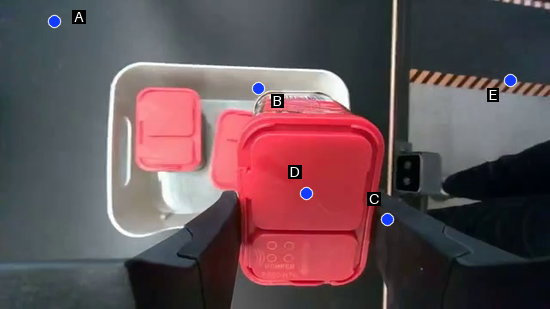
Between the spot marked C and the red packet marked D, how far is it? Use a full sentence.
Between the red packet marked D and the spot marked C, the distance is 0.026 meters.
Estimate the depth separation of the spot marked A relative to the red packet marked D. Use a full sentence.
Compared with the red packet marked D, the spot marked A is farther from the lens by 0.192 meters.
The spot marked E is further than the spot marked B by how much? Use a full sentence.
The offset in depth of the spot marked E relative to the spot marked B is 1.068 meters.
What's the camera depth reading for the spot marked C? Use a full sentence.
Seen from the camera, the spot marked C lies at a depth of 0.085 meters.
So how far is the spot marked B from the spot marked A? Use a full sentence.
distance from the spot marked B to the spot marked A is roughly 0.221 meters
